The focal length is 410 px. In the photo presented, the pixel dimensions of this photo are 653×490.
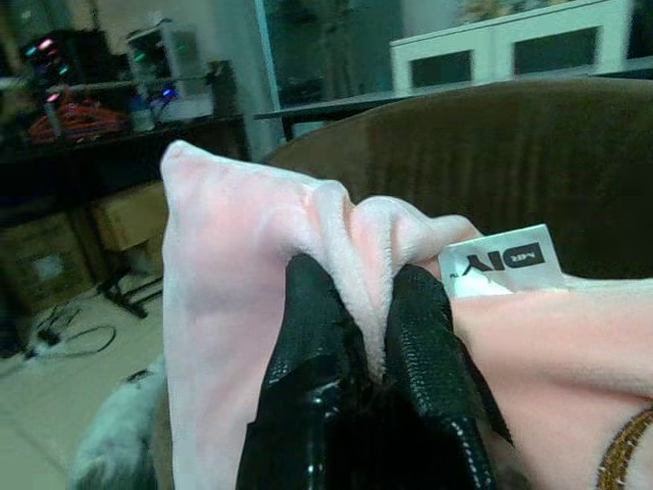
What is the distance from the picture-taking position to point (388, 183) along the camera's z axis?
2.474ft

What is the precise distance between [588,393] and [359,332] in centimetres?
5.3

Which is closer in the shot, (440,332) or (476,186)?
(440,332)

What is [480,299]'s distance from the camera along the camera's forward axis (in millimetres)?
109

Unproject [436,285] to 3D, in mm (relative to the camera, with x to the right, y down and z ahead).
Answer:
(20, 8, 76)

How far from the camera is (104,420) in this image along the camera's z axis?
0.613 m

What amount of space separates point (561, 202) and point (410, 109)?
12.83 inches

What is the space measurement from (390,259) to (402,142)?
70.7cm

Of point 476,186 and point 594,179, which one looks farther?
point 476,186

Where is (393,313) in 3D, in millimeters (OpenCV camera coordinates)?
(11, 12, 69)

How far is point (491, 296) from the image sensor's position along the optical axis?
0.108m

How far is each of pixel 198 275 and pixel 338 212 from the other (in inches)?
2.23

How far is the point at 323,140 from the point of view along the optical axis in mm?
811

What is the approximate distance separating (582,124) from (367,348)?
634mm

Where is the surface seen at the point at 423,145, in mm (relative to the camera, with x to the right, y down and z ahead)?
(173, -170, 726)

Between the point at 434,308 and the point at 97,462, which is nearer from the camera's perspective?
the point at 434,308

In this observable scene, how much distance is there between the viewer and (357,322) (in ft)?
0.229

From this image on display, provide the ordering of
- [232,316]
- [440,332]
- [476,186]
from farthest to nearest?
1. [476,186]
2. [232,316]
3. [440,332]

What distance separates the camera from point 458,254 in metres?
0.111

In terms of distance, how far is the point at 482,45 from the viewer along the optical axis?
1338 millimetres

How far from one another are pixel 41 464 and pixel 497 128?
4.154 feet

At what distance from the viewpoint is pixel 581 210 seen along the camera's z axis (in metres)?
0.542

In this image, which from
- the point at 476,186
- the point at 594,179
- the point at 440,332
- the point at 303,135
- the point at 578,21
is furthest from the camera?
the point at 578,21
